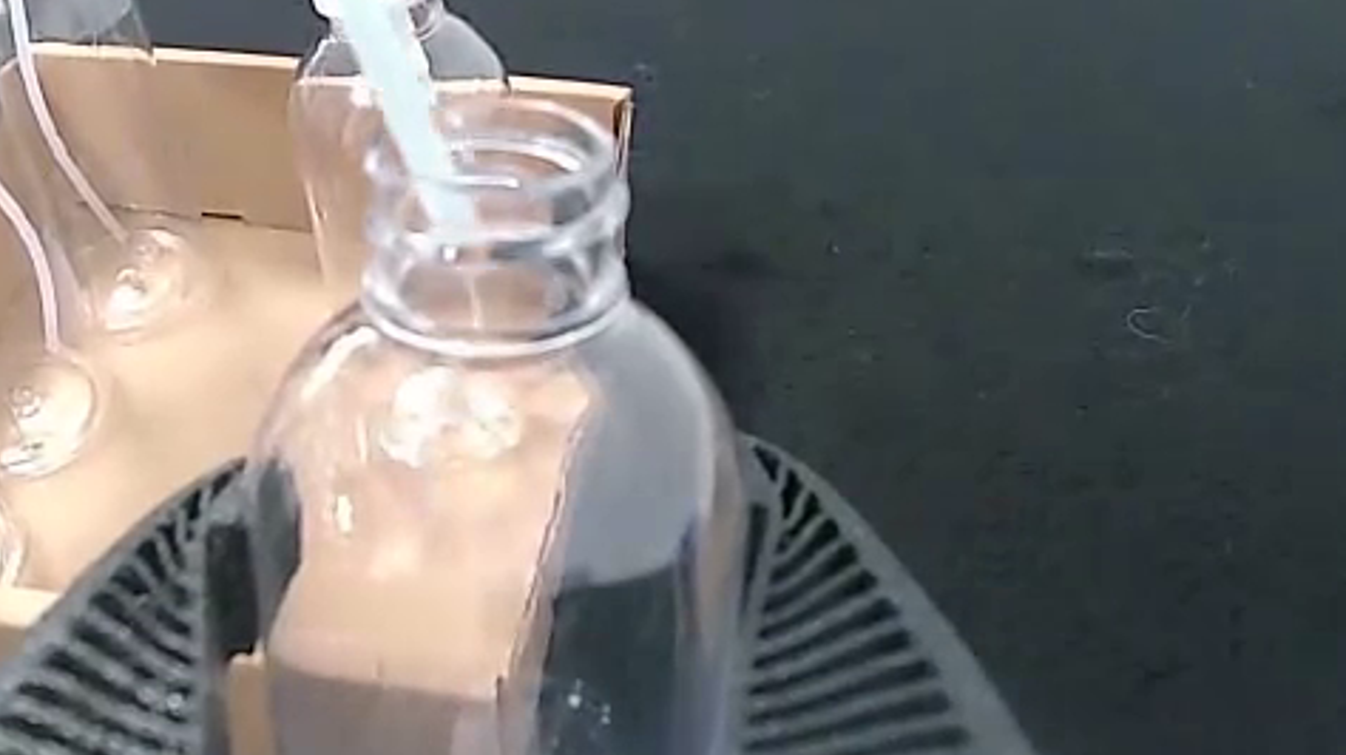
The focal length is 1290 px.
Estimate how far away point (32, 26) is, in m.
0.25
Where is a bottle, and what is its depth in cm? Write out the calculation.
Location: (498, 509)
Edge pixels: (254, 525), (745, 525)
Span in pixels = 745 − 254 = 491 px
Physical span ≈ 4.2 cm
Distance = focal length × physical span / span in pixels = 1290 × 4.2 / 491 = 11.0 cm
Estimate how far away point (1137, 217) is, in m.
0.31
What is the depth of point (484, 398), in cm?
10.5
